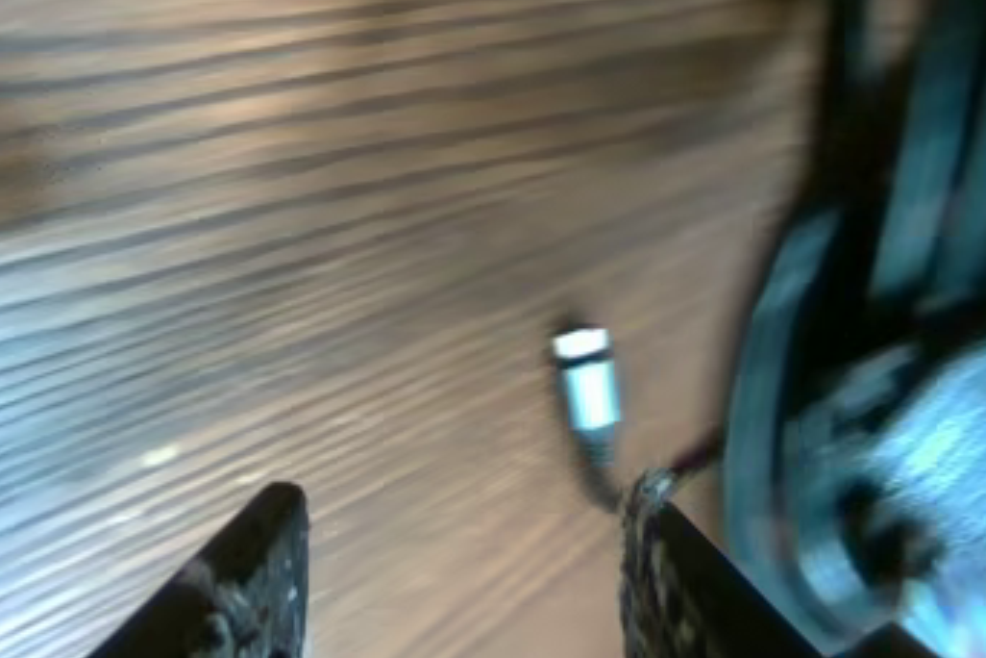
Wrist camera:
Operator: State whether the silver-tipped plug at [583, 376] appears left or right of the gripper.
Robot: Right, judging by the image.
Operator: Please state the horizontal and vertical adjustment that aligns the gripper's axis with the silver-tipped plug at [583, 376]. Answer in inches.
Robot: It's 0.9 inches to the right and 2.0 inches down.
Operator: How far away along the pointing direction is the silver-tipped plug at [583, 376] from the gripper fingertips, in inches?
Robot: About 3.8 inches.
